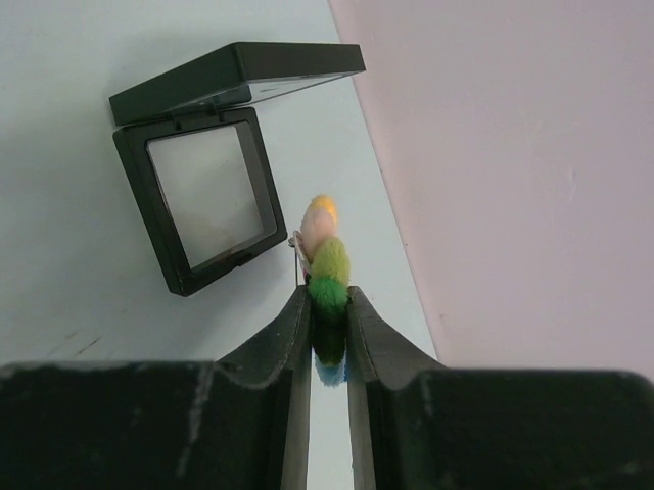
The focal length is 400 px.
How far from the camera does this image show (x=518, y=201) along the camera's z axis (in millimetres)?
298

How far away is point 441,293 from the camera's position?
39.4 centimetres

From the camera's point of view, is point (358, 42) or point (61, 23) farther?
point (358, 42)

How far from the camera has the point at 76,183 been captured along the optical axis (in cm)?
13.7

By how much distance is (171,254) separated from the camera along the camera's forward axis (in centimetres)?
15.6

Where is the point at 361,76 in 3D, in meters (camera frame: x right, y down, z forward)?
(0.022, -0.128, 0.297)

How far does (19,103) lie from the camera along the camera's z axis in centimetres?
12.4

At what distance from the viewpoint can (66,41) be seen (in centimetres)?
13.6

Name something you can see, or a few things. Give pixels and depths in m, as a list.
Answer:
- brooch [328,267]: 0.128 m

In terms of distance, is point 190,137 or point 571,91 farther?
point 571,91

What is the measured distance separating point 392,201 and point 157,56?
0.23 meters

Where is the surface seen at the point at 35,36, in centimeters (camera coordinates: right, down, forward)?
(-9.6, -6.9, 12.9)

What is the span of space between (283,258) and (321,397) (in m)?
0.09

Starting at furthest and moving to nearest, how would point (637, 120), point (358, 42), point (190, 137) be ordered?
point (358, 42) → point (637, 120) → point (190, 137)

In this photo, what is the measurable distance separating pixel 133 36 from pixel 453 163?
0.751ft

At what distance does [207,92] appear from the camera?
0.11m

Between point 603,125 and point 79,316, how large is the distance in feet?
0.95

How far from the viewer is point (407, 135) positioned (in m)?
0.31
